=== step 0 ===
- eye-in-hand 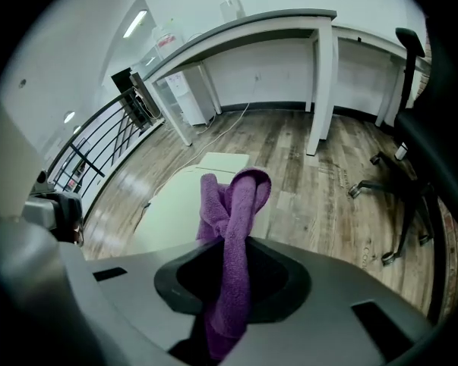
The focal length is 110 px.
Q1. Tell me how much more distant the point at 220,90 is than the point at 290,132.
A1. 37.4 centimeters.

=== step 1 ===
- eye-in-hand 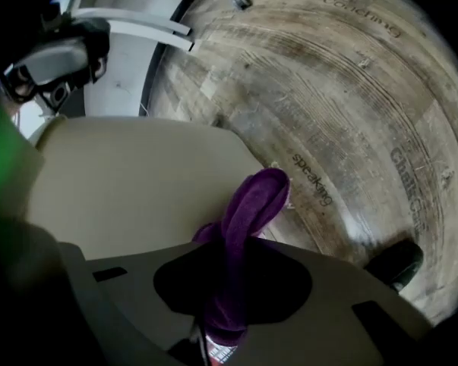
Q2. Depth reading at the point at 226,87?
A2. 28.3 centimeters.

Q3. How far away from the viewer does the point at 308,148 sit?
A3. 18.7 centimeters.

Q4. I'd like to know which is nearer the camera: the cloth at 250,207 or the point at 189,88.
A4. The cloth at 250,207.

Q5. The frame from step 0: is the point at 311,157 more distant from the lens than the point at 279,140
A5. No.

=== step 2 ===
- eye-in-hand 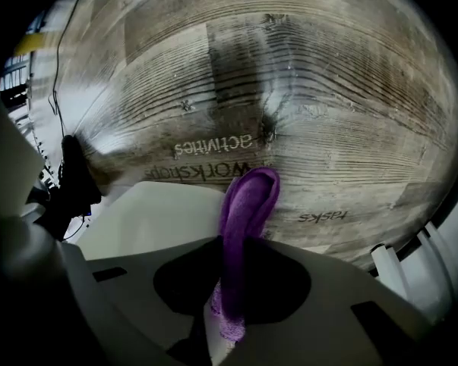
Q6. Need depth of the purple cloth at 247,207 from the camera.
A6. 10.2 centimeters.

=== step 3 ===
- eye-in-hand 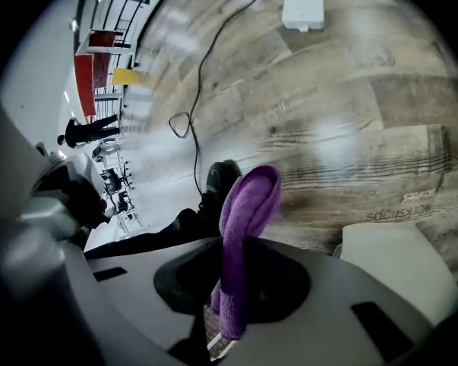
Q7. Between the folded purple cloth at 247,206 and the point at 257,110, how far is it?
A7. 24.2 centimeters.

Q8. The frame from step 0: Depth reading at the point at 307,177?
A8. 56.2 centimeters.

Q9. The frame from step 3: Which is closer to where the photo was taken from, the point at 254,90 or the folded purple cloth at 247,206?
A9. The folded purple cloth at 247,206.

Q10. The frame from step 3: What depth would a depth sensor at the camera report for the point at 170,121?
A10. 49.8 centimeters.

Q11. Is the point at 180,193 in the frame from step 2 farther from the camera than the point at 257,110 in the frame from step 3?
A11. No.

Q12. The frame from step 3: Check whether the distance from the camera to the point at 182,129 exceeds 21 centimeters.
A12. Yes.

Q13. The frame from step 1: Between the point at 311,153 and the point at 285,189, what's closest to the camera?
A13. The point at 285,189.

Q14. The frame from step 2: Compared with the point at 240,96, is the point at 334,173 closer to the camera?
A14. No.

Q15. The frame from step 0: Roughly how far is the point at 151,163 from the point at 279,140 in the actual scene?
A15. 136.3 centimeters.

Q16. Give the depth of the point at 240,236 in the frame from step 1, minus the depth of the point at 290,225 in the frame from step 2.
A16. -10.0 centimeters.

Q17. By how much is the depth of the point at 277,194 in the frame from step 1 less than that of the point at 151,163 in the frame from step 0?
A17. 110.7 centimeters.

